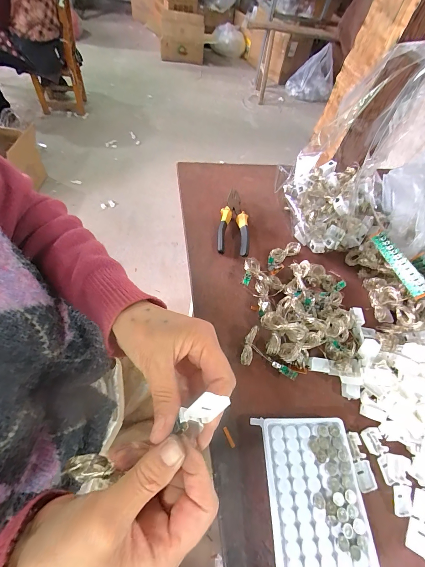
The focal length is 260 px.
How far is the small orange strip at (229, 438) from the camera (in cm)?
29.7
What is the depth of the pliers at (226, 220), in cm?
45.9
